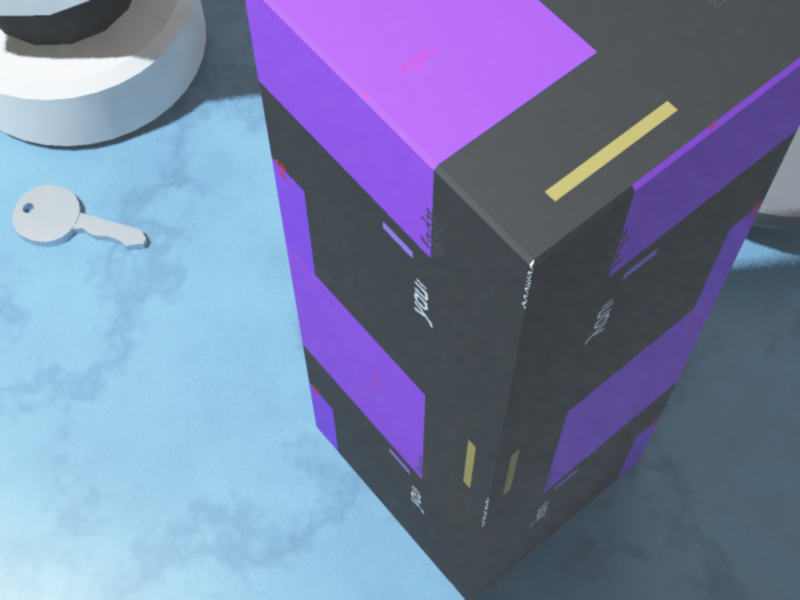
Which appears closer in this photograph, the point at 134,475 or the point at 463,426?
the point at 463,426

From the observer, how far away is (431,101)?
0.202 m

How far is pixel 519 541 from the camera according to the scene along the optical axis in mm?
351

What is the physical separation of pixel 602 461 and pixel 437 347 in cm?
11.6

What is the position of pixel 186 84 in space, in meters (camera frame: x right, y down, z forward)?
(-0.076, -0.077, 0.451)

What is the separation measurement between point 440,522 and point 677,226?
0.138 meters

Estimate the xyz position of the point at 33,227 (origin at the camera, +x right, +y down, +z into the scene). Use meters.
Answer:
(-0.124, -0.025, 0.427)

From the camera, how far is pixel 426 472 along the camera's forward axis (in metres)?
0.317

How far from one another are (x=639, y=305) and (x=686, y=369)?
0.165 m

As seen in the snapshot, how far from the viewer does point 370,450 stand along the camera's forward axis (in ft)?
1.161

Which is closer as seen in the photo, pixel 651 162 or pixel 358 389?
pixel 651 162

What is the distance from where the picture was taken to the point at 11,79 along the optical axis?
0.417 m

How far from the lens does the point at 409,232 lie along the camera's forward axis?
222mm

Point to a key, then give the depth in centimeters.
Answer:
(65,220), 42.8 centimeters

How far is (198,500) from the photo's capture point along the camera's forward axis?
0.387 meters

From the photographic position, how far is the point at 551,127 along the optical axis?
19.9 cm

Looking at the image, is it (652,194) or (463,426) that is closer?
(652,194)

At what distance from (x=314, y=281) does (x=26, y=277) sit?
0.166 meters
